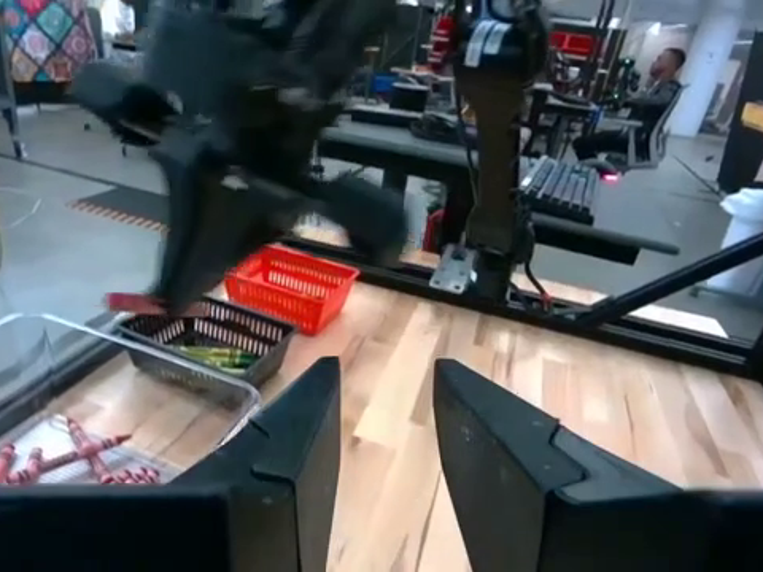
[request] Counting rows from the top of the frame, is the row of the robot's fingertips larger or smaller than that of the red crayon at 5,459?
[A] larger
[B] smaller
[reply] [B]
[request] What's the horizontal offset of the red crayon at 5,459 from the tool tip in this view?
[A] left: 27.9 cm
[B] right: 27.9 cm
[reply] [A]
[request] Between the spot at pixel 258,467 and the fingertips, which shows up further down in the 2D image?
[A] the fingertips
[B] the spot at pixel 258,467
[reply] [B]
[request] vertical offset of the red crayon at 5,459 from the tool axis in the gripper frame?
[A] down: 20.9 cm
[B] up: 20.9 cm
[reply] [A]
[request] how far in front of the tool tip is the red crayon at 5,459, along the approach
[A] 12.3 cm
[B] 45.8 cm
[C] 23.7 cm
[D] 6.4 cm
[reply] [C]
